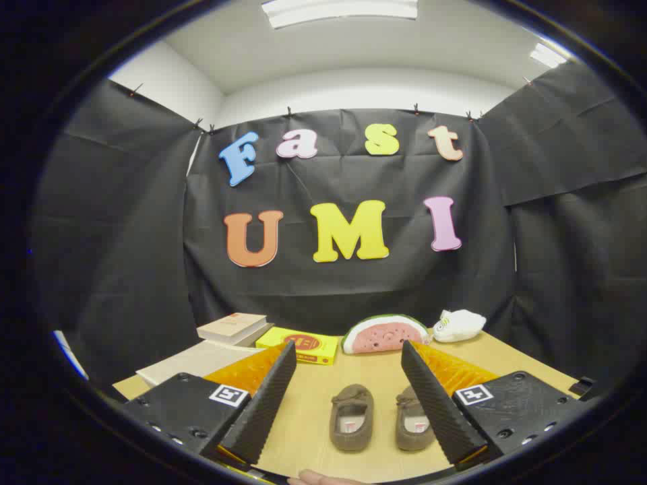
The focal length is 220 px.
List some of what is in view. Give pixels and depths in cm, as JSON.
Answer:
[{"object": "table", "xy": [511, 360], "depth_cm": 34.5}]

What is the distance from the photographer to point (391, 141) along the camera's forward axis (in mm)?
1049

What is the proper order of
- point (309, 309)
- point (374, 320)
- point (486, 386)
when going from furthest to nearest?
point (309, 309), point (374, 320), point (486, 386)

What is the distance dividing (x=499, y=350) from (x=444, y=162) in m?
1.094

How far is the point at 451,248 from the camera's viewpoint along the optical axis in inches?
36.26

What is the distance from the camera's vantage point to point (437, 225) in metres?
0.948

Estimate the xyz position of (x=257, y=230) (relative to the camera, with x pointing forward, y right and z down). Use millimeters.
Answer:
(1084, -340, -73)

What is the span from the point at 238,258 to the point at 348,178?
72.2 cm

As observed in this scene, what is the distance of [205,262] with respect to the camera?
104.1cm

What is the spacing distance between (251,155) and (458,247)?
1.293 m

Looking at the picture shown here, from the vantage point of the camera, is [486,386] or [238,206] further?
[238,206]

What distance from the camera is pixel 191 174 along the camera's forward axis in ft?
3.745

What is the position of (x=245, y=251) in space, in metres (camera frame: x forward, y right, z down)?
(1.064, -0.401, 0.051)

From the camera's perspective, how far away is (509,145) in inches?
29.11

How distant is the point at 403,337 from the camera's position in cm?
61.7

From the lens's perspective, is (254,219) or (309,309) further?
(254,219)

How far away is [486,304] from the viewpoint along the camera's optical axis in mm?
825

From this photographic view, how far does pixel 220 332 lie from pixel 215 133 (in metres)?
1.475
